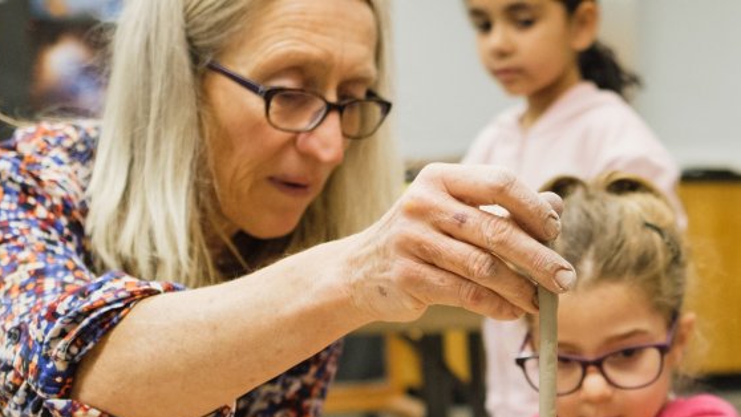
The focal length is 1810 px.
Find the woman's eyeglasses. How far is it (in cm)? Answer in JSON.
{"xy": [312, 108], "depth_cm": 145.2}
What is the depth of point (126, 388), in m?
1.238
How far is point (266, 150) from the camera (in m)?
1.441
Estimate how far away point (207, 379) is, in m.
1.226
